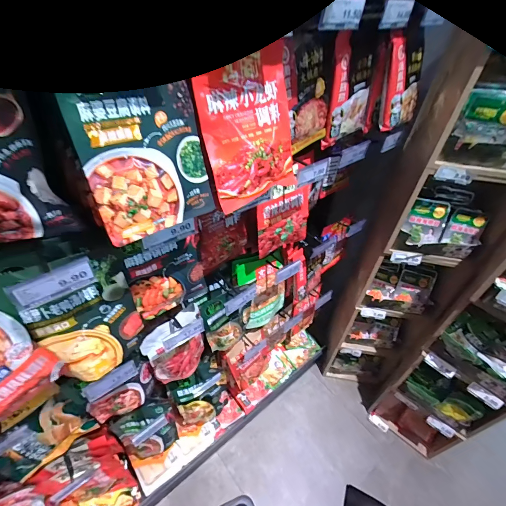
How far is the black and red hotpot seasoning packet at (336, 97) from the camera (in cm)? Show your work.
Opposite edges: (347, 30), (331, 145)
Actual span ~ 26.3 cm
Span in the image = sqrt((347 - 331)**2 + (145 - 30)**2) = 116 px
Focal length ~ 300 px
Depth = focal length * actual span / span in the image = 300 * 26.3 / 116 = 68.0 cm
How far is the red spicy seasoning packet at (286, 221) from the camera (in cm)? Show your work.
Opposite edges: (309, 185), (260, 257)
Actual span ~ 23.2 cm
Span in the image = sqrt((309 - 260)**2 + (257 - 185)**2) = 87 px
Depth = focal length * actual span / span in the image = 300 * 23.2 / 87 = 80.0 cm
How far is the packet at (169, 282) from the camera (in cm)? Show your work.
Opposite edges: (126, 282), (203, 268)
Actual span ~ 16.3 cm
Span in the image = sqrt((203 - 126)**2 + (282 - 268)**2) = 78 px
Depth = focal length * actual span / span in the image = 300 * 16.3 / 78 = 62.7 cm
